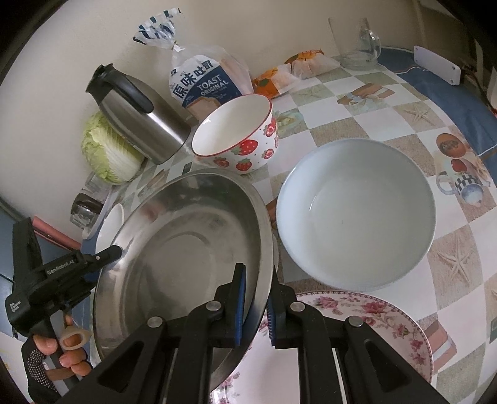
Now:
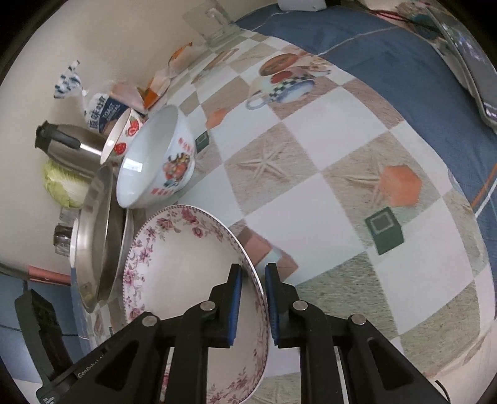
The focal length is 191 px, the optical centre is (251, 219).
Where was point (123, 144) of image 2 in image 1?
[254, 144]
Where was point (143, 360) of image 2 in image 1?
on the gripper
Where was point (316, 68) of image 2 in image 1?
[482, 174]
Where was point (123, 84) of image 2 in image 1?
[235, 59]
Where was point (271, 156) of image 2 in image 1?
[463, 259]
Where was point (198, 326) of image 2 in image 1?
on the gripper
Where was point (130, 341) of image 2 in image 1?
on the gripper
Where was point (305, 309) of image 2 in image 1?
on the gripper
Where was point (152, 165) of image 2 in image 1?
[329, 204]
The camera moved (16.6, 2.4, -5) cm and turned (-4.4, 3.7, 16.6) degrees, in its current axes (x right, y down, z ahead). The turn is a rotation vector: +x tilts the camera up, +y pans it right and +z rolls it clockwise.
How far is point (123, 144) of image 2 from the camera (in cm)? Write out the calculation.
In image 1: (254, 144)
Lens distortion: too large to triangulate
Depth: about 23.3 cm
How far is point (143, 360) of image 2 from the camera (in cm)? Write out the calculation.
In image 1: it moves with the camera, so can't triangulate
Depth: about 4.4 cm
